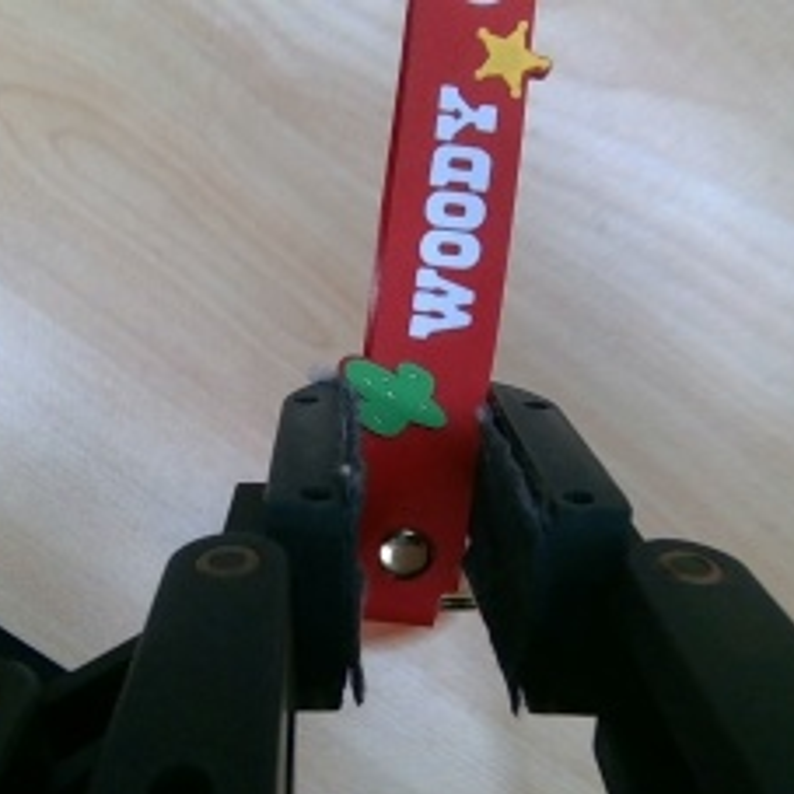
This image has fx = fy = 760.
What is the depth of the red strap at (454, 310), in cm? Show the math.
Actual size ≈ 1.5 cm
Edge pixels: (374, 296), (498, 318)
Size in pixels = sqrt((498 - 374)^2 + (318 - 296)^2) = 126 px
Depth = focal length * actual size / size in pixels = 760 * 1.5 / 126 = 9.0 cm
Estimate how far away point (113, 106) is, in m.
0.23
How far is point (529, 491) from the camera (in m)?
0.08
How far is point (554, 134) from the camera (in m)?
0.23
